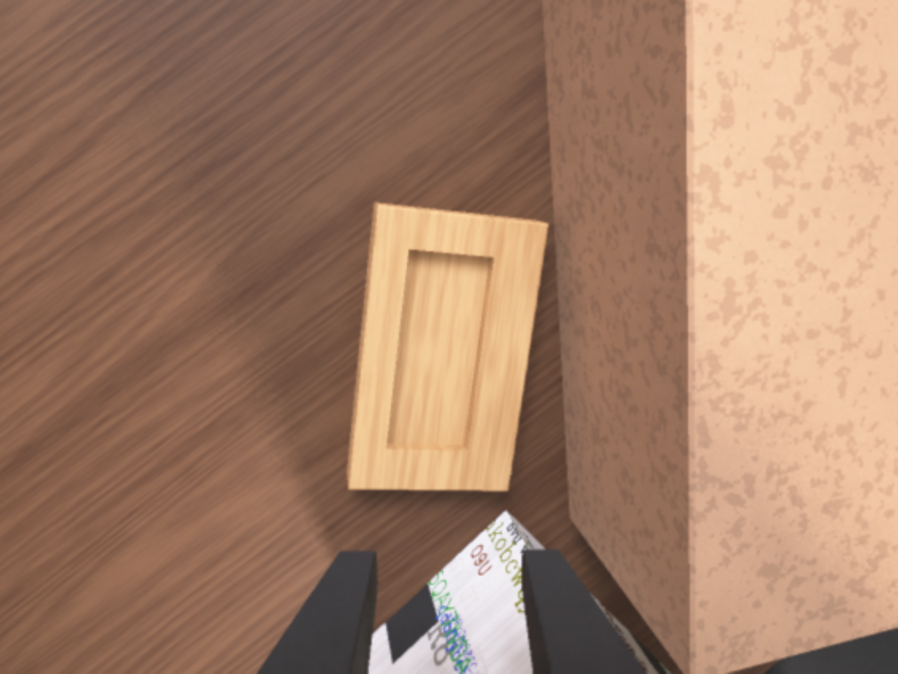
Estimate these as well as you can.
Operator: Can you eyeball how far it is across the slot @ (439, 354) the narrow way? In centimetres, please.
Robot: 2
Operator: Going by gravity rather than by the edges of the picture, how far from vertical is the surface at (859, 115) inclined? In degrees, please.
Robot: 90
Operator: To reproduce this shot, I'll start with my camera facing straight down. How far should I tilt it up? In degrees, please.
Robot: 20
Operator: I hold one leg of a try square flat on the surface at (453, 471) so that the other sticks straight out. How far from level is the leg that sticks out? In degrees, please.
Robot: 90
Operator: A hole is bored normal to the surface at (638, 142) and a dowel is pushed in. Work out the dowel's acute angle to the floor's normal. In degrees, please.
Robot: 90
